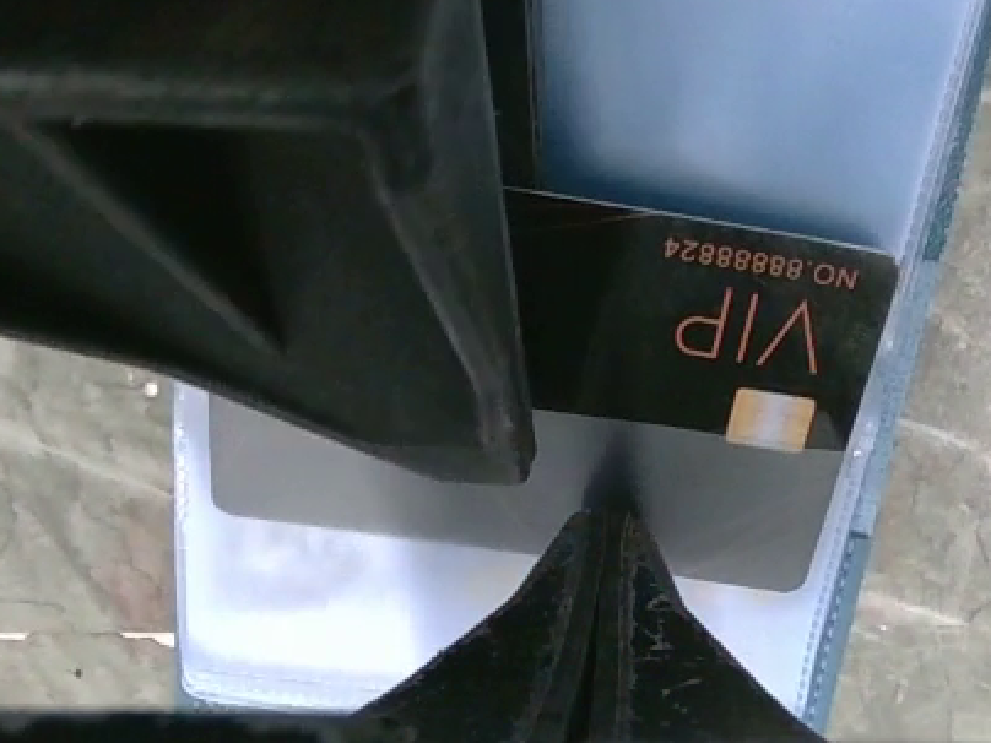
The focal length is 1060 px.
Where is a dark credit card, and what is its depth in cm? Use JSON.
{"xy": [700, 322], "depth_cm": 13.8}
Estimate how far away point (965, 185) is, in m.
0.14
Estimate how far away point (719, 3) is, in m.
0.13
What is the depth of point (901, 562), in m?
0.17
